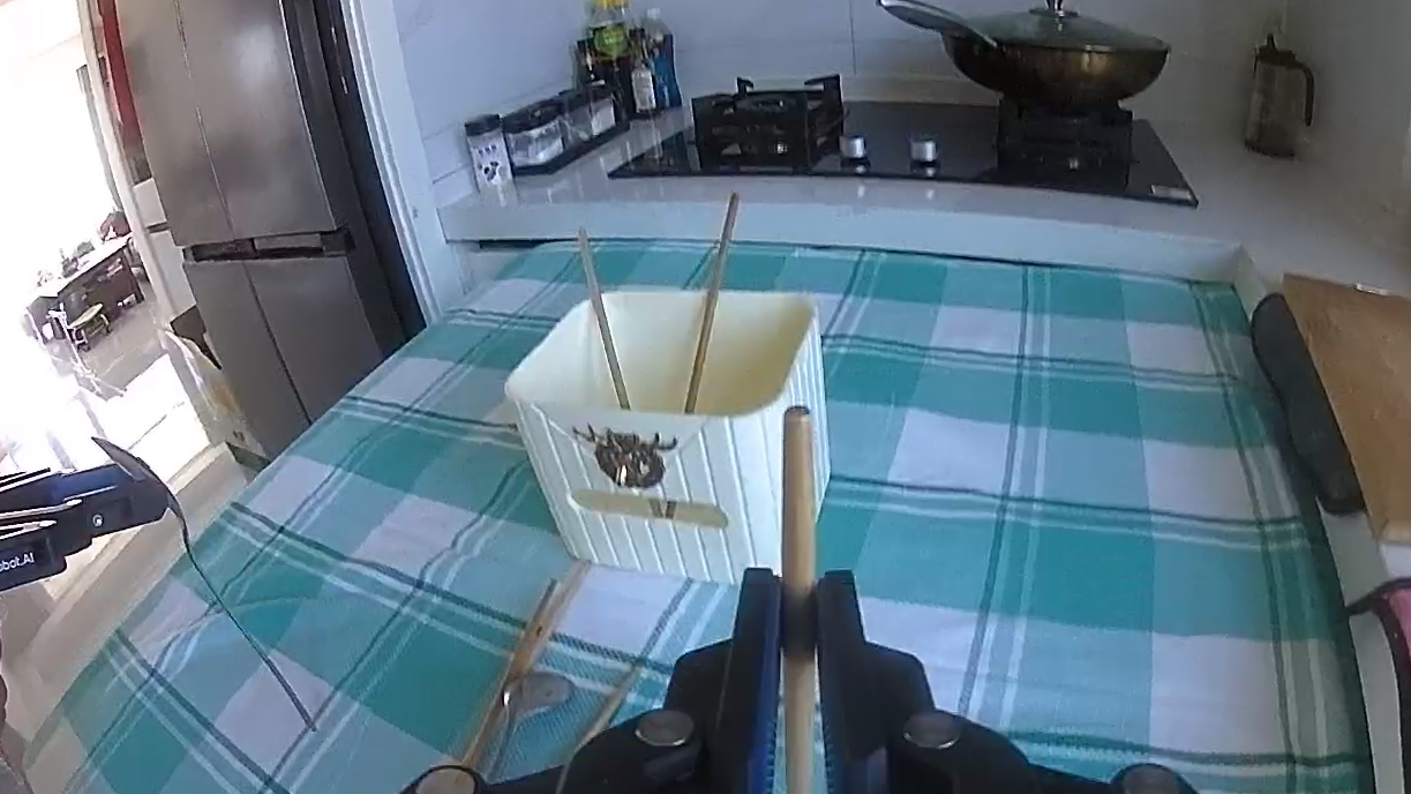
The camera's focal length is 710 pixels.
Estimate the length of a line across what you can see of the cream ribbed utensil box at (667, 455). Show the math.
Actual size ≈ 17.7 cm
Endpoints: (667, 291), (667, 574)
Size in the image = 574 - 291 = 283 px
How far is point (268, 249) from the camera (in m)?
1.033
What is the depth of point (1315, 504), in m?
0.374
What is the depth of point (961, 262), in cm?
71.3
